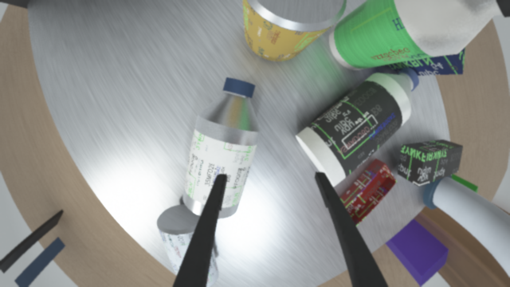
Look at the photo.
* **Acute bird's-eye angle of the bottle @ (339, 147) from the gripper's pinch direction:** 37 deg
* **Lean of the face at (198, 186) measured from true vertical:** 68 deg
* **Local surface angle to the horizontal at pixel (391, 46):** 90 deg
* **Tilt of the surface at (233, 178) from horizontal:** 34 deg
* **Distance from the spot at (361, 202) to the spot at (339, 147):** 156 mm
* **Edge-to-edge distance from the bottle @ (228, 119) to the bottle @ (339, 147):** 38 mm
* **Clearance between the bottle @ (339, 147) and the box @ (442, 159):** 63 mm
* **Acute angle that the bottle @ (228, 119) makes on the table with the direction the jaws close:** 73 deg
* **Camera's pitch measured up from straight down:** 13 deg
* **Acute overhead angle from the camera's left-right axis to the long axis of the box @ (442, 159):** 4 deg
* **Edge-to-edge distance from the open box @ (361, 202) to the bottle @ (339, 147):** 45 mm
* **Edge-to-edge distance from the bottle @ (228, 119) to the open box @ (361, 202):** 137 mm
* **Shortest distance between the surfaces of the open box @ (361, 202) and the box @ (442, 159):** 21 mm
